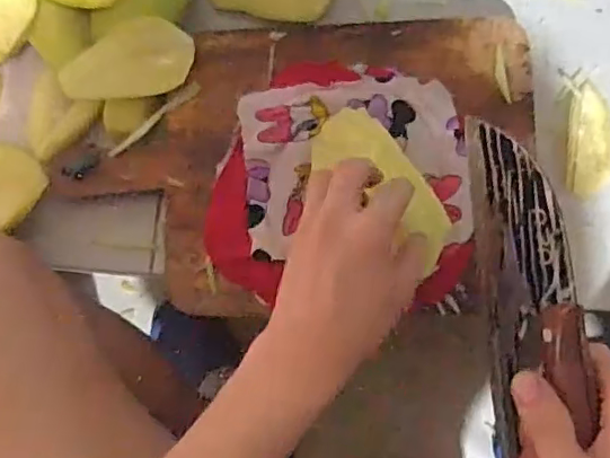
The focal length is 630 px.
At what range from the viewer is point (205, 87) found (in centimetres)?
51.1

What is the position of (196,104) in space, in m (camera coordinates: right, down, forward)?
(-0.086, -0.101, 0.511)

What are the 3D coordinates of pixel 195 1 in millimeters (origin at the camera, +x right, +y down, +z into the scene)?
(-90, -189, 523)

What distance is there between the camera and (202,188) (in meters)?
0.505

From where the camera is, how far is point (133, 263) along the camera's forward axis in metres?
0.529

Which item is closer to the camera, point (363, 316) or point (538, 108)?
point (363, 316)

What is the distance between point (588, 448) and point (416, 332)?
0.584 feet

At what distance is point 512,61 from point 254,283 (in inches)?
10.55

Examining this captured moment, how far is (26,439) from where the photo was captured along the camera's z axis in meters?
0.439

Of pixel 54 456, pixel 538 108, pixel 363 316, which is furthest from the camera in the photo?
pixel 538 108

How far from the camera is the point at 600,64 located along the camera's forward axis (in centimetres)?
51.1

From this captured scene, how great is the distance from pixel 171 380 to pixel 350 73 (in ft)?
0.958

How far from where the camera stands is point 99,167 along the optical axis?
1.731 feet

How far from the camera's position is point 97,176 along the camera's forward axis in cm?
52.9

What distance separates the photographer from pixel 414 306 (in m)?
0.476

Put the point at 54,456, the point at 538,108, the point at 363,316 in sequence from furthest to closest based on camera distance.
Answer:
the point at 538,108 → the point at 54,456 → the point at 363,316

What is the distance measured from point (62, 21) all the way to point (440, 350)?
0.401 metres

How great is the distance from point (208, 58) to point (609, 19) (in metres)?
0.337

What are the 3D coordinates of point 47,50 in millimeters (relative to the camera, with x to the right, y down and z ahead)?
(-212, -149, 530)

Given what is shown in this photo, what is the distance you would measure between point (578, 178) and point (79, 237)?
0.409 metres

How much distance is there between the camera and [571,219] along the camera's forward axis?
49.7 centimetres

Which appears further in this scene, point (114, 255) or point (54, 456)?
point (114, 255)
